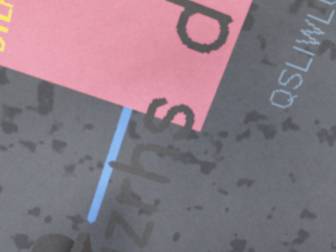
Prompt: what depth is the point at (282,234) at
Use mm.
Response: approx. 199mm

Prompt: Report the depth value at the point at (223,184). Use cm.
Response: approx. 19.2cm

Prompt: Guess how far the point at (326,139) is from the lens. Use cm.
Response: approx. 18.2cm

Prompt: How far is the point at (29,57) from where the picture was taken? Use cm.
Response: approx. 17.8cm

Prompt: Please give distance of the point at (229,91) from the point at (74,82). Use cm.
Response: approx. 4.8cm

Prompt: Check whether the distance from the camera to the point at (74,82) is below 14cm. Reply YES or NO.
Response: NO

